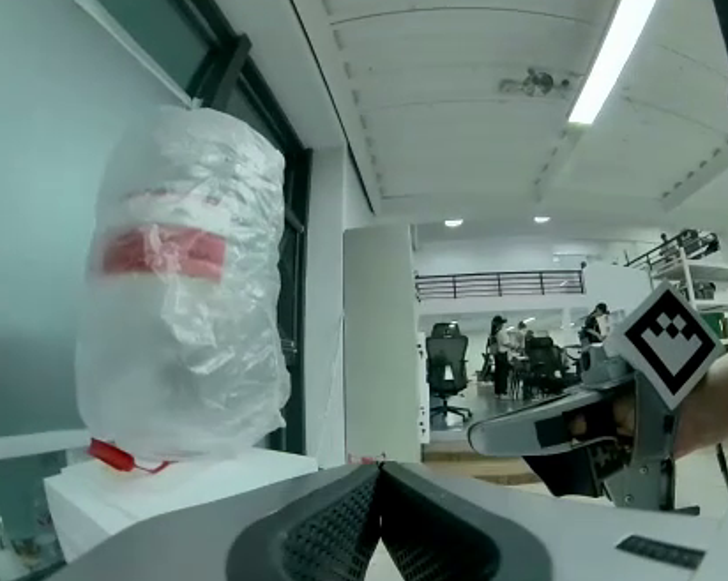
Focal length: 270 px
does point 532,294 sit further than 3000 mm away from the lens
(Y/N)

Y

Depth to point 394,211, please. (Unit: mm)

3347 mm

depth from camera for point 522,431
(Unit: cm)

16.1 cm

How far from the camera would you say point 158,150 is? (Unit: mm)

278 mm

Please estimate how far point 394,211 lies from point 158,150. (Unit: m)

3.241 m

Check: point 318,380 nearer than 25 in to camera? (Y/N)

N

